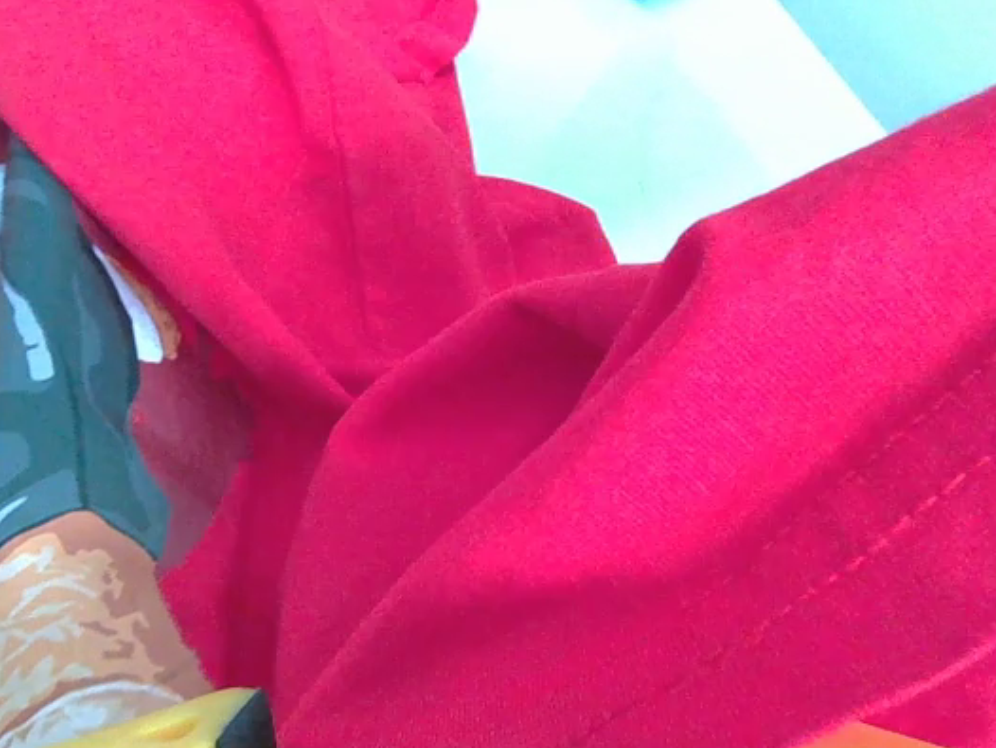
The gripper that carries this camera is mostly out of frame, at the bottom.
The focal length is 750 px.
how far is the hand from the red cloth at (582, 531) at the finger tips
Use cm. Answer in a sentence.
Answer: The straight-line distance between the gripper tips and the red cloth at (582, 531) is 3.5 cm.
